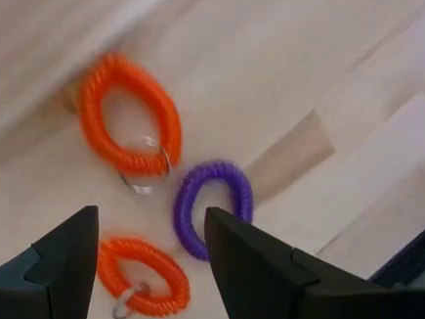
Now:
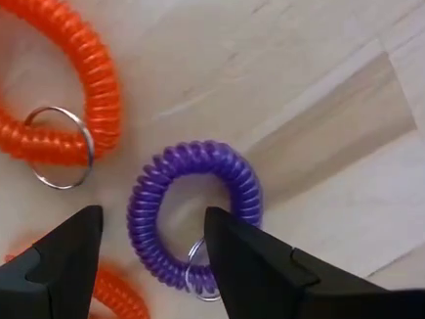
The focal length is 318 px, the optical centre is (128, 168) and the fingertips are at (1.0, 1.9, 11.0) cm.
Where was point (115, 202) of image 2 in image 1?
[167, 202]
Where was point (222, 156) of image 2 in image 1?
[230, 170]
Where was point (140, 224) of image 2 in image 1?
[180, 217]
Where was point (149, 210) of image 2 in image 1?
[186, 207]
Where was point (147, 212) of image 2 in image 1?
[184, 208]
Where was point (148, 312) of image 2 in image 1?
[188, 282]
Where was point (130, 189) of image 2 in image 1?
[175, 193]
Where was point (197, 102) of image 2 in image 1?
[218, 139]
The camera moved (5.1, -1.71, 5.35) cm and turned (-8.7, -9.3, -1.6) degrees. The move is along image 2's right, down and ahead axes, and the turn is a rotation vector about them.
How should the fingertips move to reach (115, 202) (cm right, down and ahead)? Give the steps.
In image 1: (167, 202)
Lens distortion: small
Corrected for the turn = (167, 202) rotated by (8.7, 9.3, 1.6) degrees = (220, 156)
Shift in x = 220 - 115 = 105 px
Pixels from centre = 220 - 128 = 92 px
Depth = (focal length · move right - pixels from centre · move ahead) / shift = (318 · 5.1 - 92 · 5.35) / 105 = (1621.8 - 492.2) / 105 = 1129.6 / 105 = 10.8 cm
Right of the camera = (x - centre x) · depth / focal length = (115 - 128) · 10.8 / 318 = -0.4 cm
Down from the camera = (y - centre y) · depth / focal length = (202 - 168) · 10.8 / 318 = 1.2 cm
From the fingertips = (right, down, depth) - fingertips = (-0.4, 1.2, 10.8) - (1.0, 1.9, 11.0) = (-1.4, -0.7, -0.2) cm
Would the fingertips close on that exact spot? yes
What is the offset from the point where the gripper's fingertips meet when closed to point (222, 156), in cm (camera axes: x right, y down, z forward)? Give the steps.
In image 1: (230, 170)
Lens distortion: small
Corrected for the turn = (230, 170) rotated by (8.7, 9.3, 1.6) degrees = (293, 124)
Shift in x = 293 - 222 = 71 px
Pixels from centre = 293 - 128 = 165 px
Depth = (focal length · move right - pixels from centre · move ahead) / shift = (318 · 5.1 - 165 · 5.35) / 71 = (1621.8 - 882.75) / 71 = 739.05 / 71 = 10.4 cm
Right of the camera = (x - centre x) · depth / focal length = (222 - 128) · 10.4 / 318 = 3.1 cm
Down from the camera = (y - centre y) · depth / focal length = (156 - 168) · 10.4 / 318 = -0.4 cm
From the fingertips = (right, down, depth) - fingertips = (3.1, -0.4, 10.4) - (1.0, 1.9, 11.0) = (2.1, -2.3, -0.6) cm
Would the fingertips close on that exact spot? no
